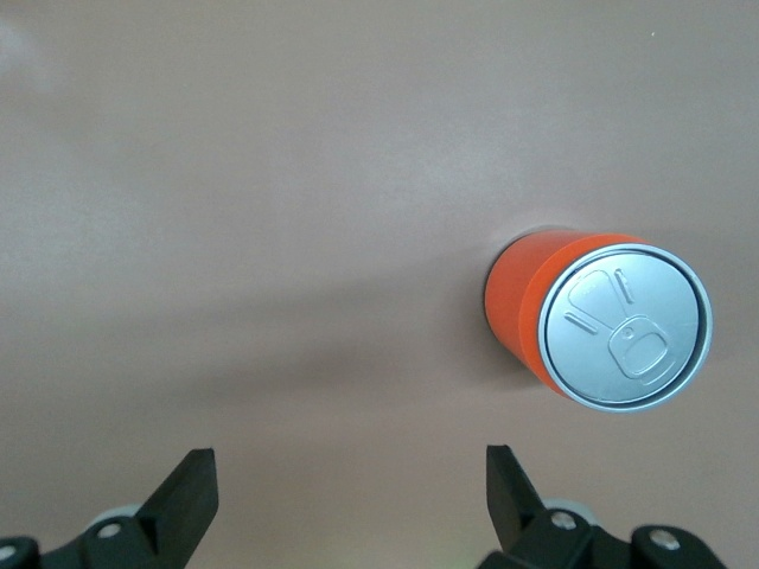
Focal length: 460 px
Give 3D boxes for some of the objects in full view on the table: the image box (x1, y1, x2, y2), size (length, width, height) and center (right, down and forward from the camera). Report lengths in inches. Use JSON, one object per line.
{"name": "orange soda can", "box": [485, 230, 713, 413], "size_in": [7.1, 6.3, 7.9], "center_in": [9.0, 1.0, 20.9]}

